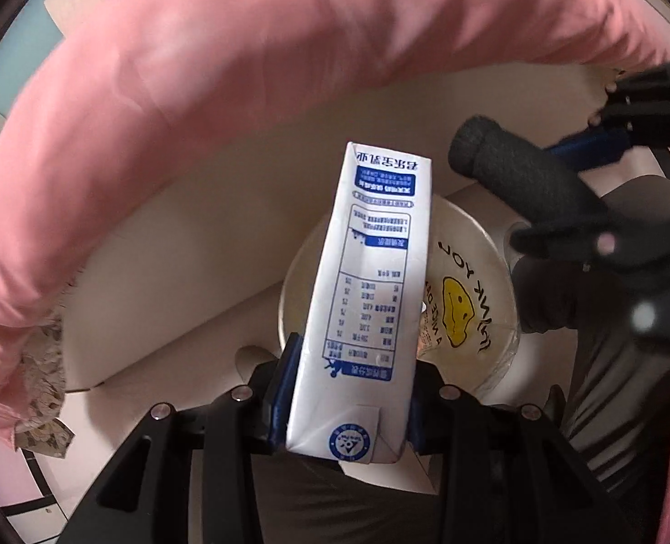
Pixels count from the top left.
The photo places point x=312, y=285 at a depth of 324 millimeters.
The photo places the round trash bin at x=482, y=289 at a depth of 312 millimeters.
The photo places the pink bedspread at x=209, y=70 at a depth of 69 millimeters.
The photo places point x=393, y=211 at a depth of 98 millimeters.
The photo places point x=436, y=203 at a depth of 287 millimeters.
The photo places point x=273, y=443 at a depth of 66 millimeters.
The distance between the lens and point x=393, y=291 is 89 millimeters.
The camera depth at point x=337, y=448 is 70 millimeters.
